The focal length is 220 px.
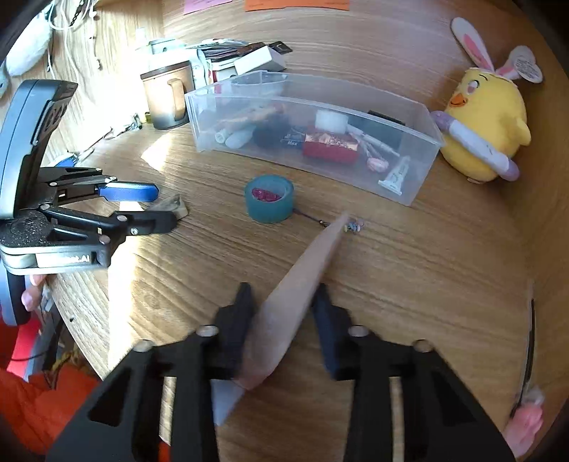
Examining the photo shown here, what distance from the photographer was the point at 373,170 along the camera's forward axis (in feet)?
0.573

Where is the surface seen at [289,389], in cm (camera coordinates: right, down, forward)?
(0.5, 7.9, 9.3)

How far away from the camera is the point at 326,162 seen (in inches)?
7.59

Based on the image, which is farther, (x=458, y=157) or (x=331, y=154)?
(x=458, y=157)

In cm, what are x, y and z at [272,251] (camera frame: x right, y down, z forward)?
(-0.6, 1.0, 15.1)

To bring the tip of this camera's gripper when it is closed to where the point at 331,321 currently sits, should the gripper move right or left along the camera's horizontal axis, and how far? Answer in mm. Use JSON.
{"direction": "right", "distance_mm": 20}

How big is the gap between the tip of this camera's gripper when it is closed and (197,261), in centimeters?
6.4

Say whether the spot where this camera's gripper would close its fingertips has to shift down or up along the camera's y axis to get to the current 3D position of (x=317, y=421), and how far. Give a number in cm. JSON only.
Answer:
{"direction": "down", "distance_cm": 5.7}

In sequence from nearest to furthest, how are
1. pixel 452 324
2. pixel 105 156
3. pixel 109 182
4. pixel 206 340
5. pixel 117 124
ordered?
pixel 206 340 → pixel 452 324 → pixel 109 182 → pixel 105 156 → pixel 117 124

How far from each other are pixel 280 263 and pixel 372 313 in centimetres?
6.8

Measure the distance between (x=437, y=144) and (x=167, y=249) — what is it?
0.723 feet

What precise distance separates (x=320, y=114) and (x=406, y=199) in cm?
10.8

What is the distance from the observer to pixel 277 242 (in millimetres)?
157

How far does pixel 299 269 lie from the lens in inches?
4.78

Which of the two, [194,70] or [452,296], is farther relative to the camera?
[194,70]

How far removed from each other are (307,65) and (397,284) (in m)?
0.408

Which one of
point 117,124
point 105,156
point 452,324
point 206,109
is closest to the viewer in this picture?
point 452,324

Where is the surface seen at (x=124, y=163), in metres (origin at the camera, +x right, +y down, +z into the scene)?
(-0.228, -0.106, 0.249)

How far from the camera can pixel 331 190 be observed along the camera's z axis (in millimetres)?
195

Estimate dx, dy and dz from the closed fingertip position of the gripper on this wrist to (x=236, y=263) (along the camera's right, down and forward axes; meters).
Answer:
(-0.031, -0.018, 0.016)

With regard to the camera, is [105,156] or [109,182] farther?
[105,156]

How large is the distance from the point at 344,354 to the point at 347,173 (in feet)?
0.537

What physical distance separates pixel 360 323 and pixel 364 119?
14.4 centimetres

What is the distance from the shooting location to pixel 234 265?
0.144 metres

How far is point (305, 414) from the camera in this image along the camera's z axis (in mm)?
84

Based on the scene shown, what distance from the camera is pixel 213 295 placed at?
0.424 feet

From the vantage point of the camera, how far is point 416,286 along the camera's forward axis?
0.130m
